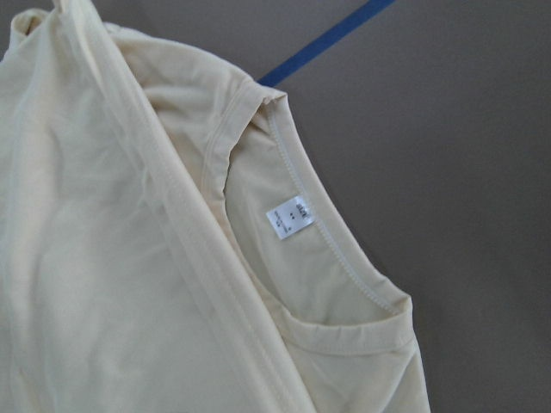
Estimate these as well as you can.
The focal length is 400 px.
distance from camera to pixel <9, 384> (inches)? About 12 inches from the camera.
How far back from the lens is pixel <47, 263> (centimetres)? 30 centimetres from the camera.
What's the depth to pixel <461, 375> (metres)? The depth is 0.23 metres.
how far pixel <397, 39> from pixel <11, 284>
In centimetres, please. I get 32 centimetres.
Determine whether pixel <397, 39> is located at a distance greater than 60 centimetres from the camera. No
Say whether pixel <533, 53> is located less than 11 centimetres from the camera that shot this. No
